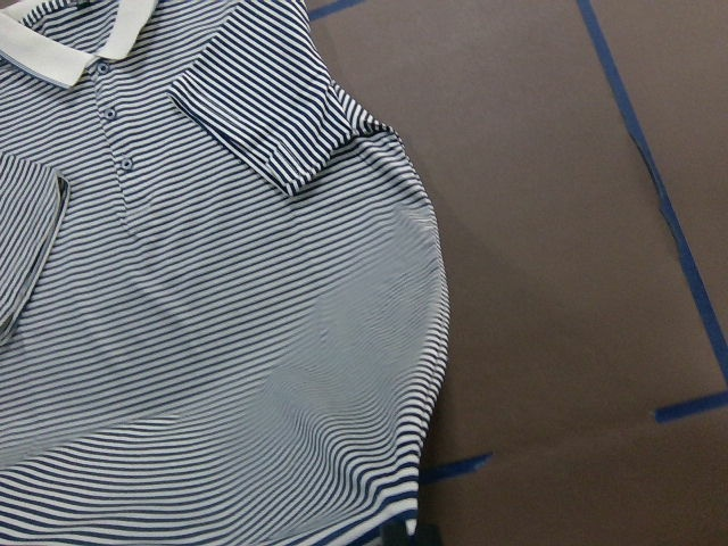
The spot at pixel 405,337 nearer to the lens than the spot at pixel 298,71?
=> Yes
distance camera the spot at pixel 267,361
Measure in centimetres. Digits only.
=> 42.5
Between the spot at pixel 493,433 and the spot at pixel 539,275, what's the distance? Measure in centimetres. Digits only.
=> 12.5
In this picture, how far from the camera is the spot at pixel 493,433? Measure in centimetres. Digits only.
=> 39.5
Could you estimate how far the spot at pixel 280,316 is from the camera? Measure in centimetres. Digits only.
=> 43.0
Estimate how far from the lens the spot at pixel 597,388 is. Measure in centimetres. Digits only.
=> 38.8
